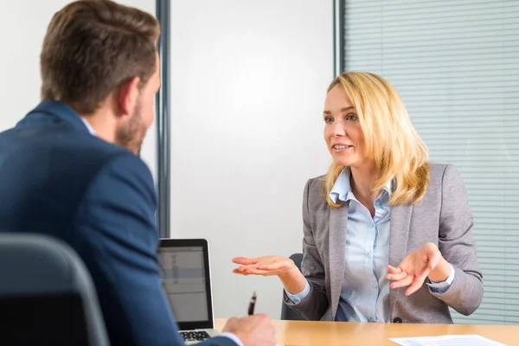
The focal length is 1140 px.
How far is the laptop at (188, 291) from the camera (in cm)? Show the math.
Opposite edges: (181, 238), (194, 343)
Physical span ≈ 22.6 cm
Apparent span = √((194 - 181)² + (343 - 238)²) = 106 px
Depth = focal length · physical span / apparent span = 1140 · 22.6 / 106 = 243.1 cm
